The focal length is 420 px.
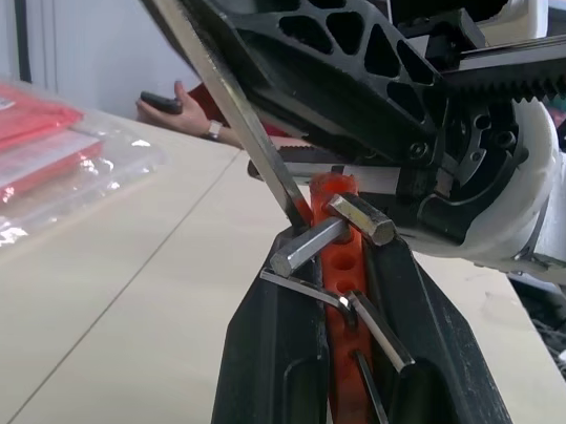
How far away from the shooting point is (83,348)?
0.279 metres

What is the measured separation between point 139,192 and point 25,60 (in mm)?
580

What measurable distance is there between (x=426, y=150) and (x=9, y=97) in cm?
49.3

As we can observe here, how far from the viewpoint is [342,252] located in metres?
0.078

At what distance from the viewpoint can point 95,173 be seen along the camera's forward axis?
439 mm

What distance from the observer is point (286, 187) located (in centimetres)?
8.1

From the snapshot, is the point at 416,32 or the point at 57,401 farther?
the point at 57,401

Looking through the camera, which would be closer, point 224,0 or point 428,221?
point 224,0

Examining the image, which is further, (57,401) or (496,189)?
(57,401)

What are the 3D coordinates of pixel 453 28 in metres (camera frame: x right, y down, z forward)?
(0.043, -0.047, 0.102)

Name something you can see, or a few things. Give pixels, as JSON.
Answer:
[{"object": "hex key holder", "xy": [341, 294]}]

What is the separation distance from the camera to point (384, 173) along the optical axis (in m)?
0.101

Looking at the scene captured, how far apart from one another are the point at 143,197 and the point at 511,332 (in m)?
0.407

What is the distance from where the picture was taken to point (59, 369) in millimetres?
262

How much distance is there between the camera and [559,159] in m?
0.108

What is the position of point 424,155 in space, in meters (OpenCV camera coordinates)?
(0.032, -0.013, 0.093)

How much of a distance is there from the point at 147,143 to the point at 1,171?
180 millimetres

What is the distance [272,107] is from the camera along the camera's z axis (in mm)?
71
